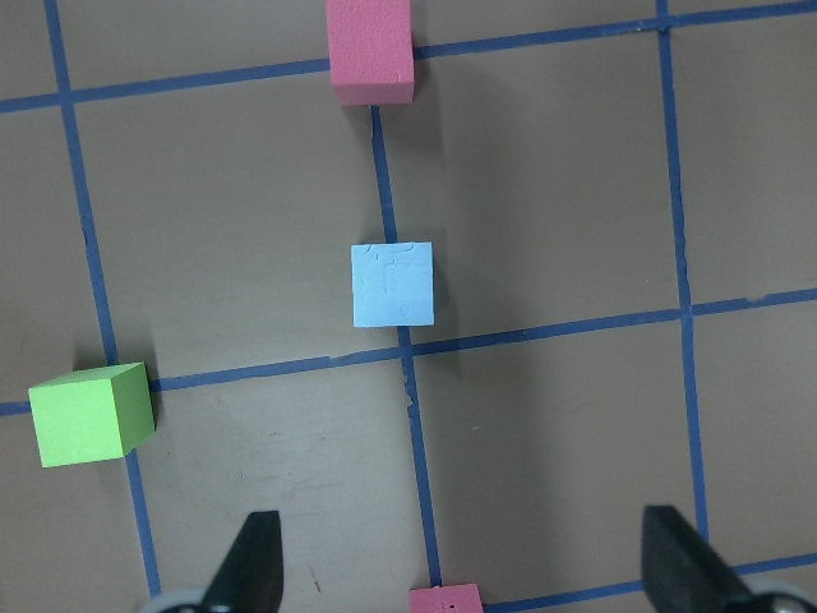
### Is the pink cube near (370, 31) positioned to the left or right of the gripper in this frame?
left

### Still short of the pink cube near (370, 31) after the jaws advance 21 inches straight ahead? Write 1 for yes and 0 for no.
0

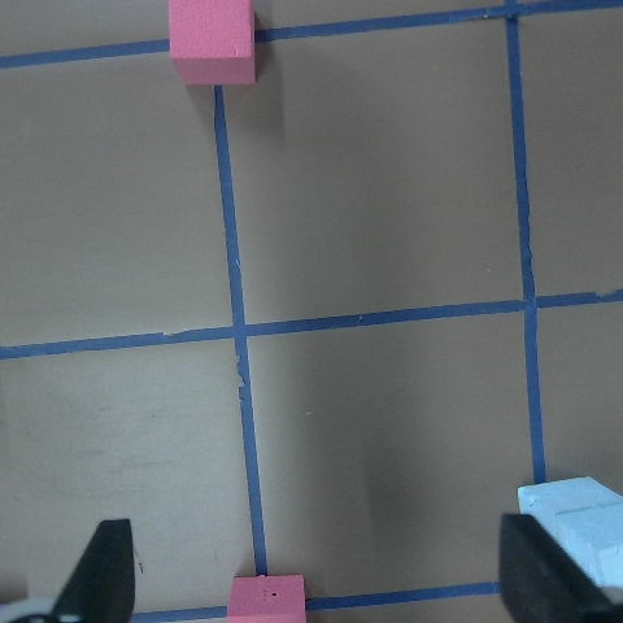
### Is the pink cube near (212, 31) positioned to the left or right of the gripper in this frame?
left

### Still short of the pink cube near (212, 31) after the jaws advance 30 inches straight ahead? Write 1 for yes and 0 for no.
0

